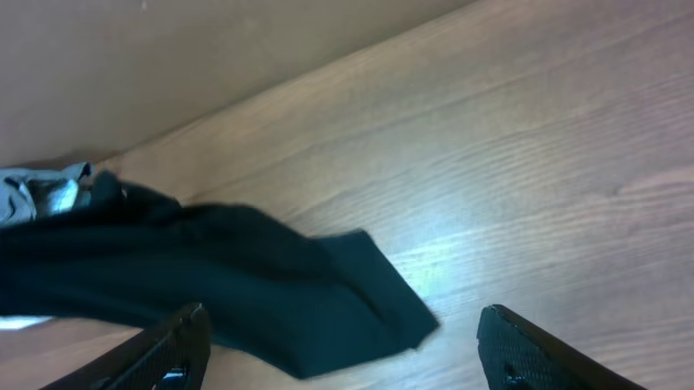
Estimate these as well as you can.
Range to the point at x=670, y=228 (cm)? 42.7 cm
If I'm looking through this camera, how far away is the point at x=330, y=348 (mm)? 510 mm
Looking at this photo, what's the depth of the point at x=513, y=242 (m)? 0.478 m
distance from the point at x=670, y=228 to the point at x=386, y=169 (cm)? 36.9 cm
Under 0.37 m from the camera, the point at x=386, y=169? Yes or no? No
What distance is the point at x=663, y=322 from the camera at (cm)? 40.4 cm
